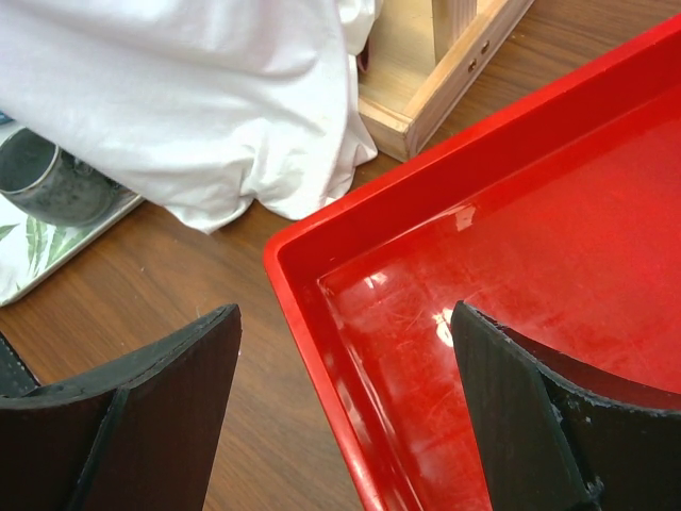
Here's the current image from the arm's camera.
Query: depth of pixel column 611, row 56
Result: approximately 0.308 metres
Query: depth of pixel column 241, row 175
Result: approximately 0.385 metres
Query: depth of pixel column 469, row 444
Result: approximately 0.313 metres
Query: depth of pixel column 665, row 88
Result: approximately 0.358 metres
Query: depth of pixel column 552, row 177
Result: approximately 0.363 metres
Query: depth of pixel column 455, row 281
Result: approximately 0.354 metres
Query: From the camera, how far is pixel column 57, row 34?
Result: approximately 0.268 metres
